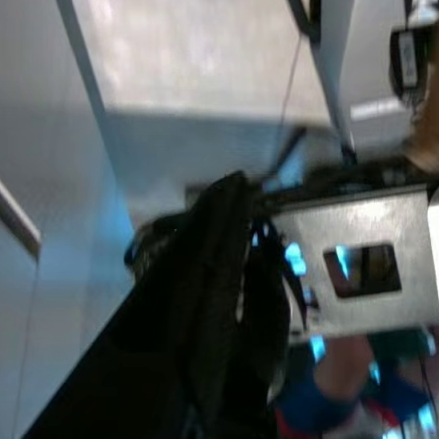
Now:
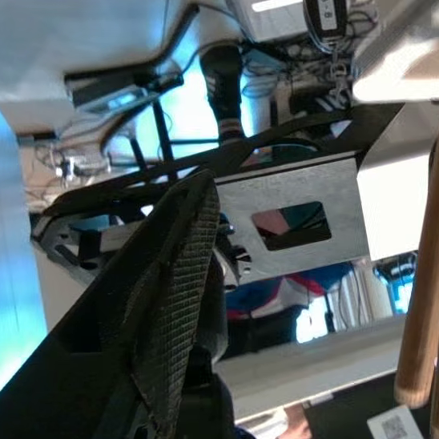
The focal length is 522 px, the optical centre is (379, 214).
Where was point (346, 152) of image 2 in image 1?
[417, 185]
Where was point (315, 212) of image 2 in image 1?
[386, 257]
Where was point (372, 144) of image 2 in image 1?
out of view
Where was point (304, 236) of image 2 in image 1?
[375, 288]
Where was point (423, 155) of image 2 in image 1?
out of view
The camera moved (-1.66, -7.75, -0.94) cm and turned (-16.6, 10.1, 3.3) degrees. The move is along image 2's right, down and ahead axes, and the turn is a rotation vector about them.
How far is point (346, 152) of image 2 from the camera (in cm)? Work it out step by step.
In image 1: (417, 185)
Lens distortion: small
Corrected for the turn = (417, 185) rotated by (16.6, -10.1, -3.3) degrees = (317, 26)
Shift in y = 26 - 152 = -126 px
Pixels from centre = 26 - 214 = -188 px
Depth = (focal length · move down - pixels from centre · move ahead) / shift = (522 · (-7.75) - (-188) · (-0.94)) / (-126) = (-4045.5 - 176.72) / (-126) = -4222.22 / (-126) = 33.5 cm
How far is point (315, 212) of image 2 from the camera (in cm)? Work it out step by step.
In image 1: (386, 257)
Lens distortion: small
Corrected for the turn = (386, 257) rotated by (16.6, -10.1, -3.3) degrees = (290, 106)
Shift in y = 106 - 212 = -106 px
Pixels from centre = 106 - 214 = -108 px
Depth = (focal length · move down - pixels from centre · move ahead) / shift = (522 · (-7.75) - (-108) · (-0.94)) / (-106) = (-4045.5 - 101.52) / (-106) = -4147.02 / (-106) = 39.1 cm
